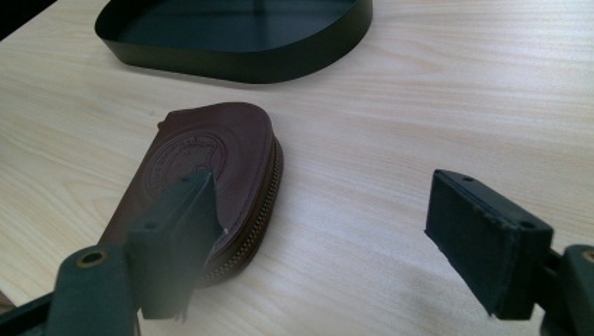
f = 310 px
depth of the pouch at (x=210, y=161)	6.6 inches
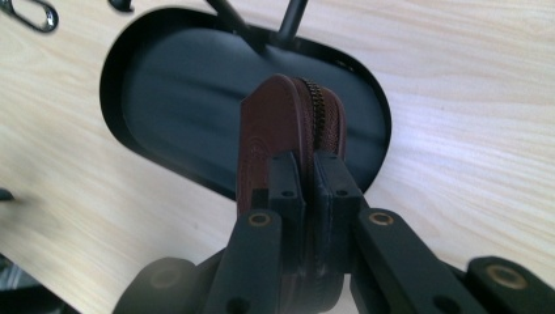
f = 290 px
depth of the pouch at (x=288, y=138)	4.6 inches
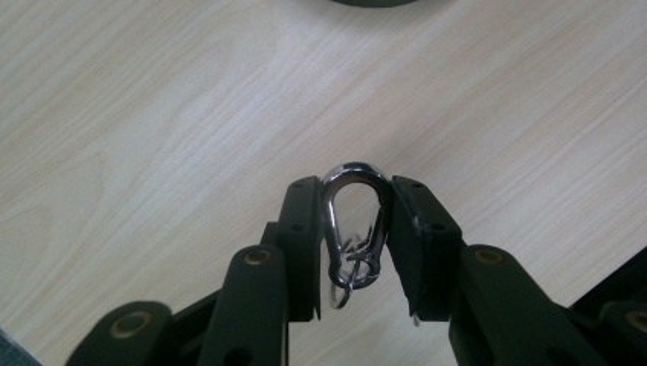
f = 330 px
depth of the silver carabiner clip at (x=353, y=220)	7.6 inches
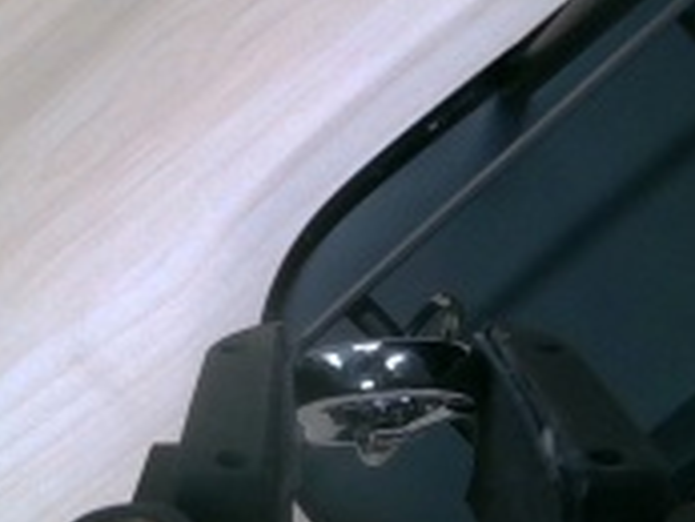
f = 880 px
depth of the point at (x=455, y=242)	12.2 inches
